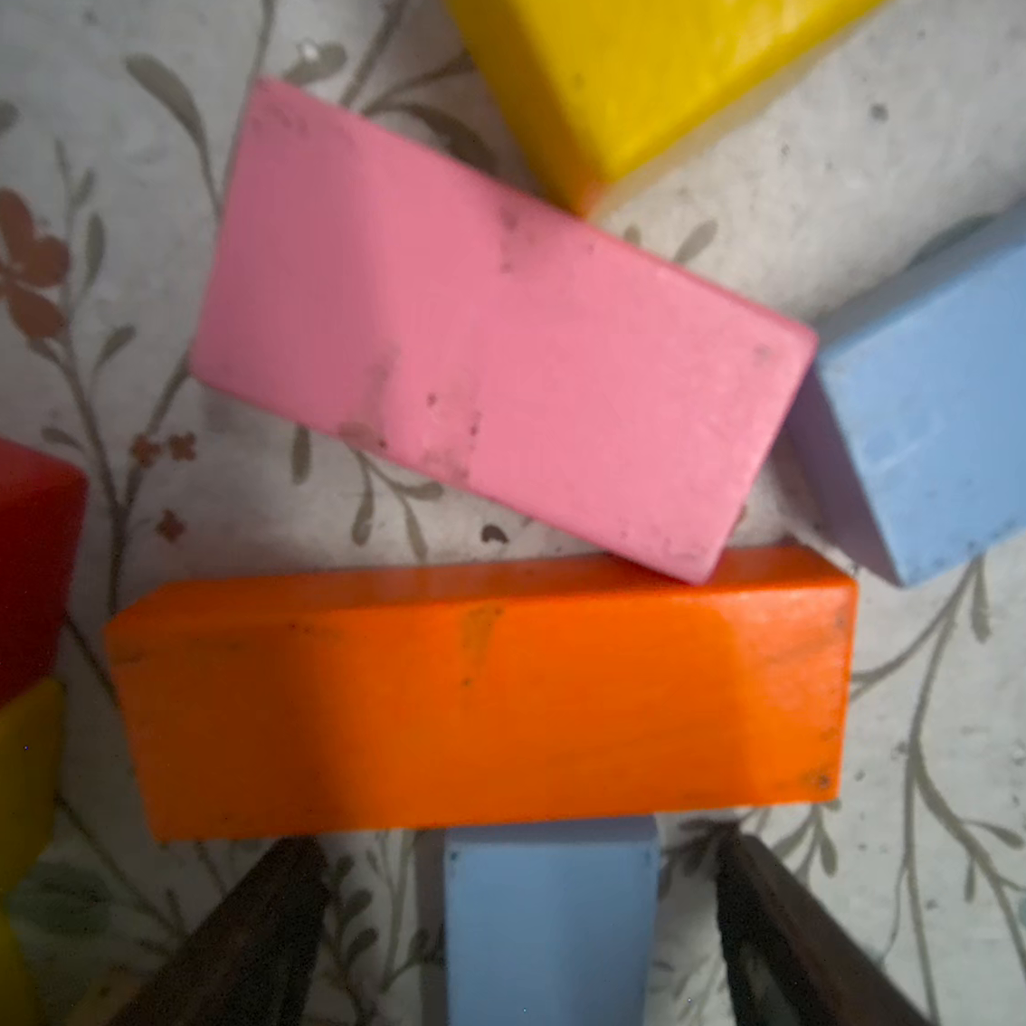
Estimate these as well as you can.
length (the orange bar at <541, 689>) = 3.5 inches
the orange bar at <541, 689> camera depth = 2.9 inches
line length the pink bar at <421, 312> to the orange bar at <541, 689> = 1.7 inches
